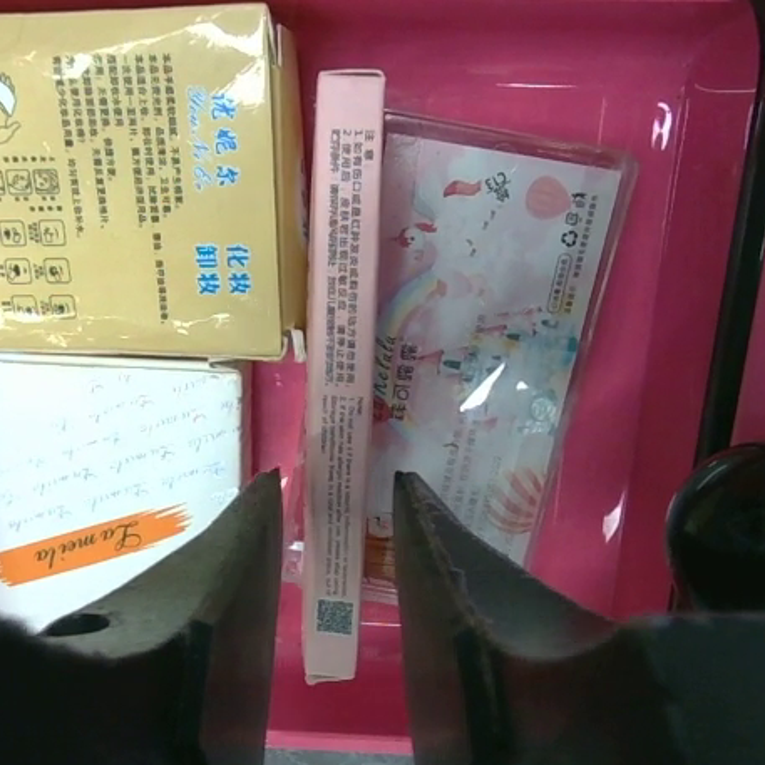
end effector approach offset of the pink stick box at 350,87 = 3.8 centimetres.
